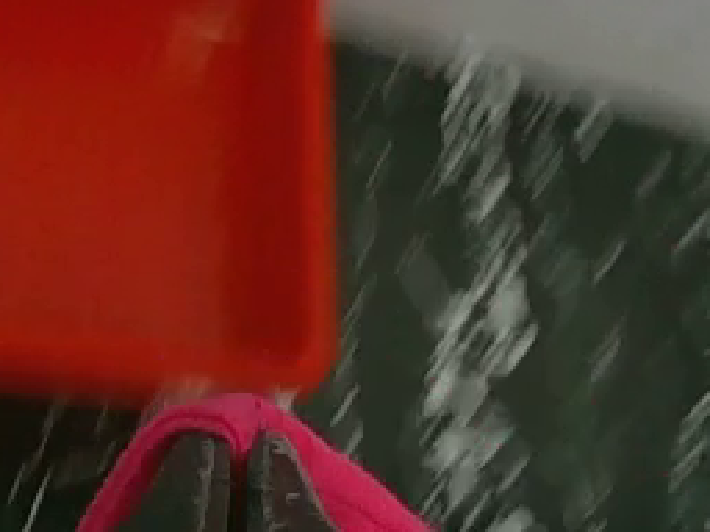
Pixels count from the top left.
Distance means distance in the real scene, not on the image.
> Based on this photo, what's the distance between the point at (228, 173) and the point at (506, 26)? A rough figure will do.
Straight line: 216 millimeters.
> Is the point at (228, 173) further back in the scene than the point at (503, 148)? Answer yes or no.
No
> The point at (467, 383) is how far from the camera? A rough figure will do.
602 millimeters.
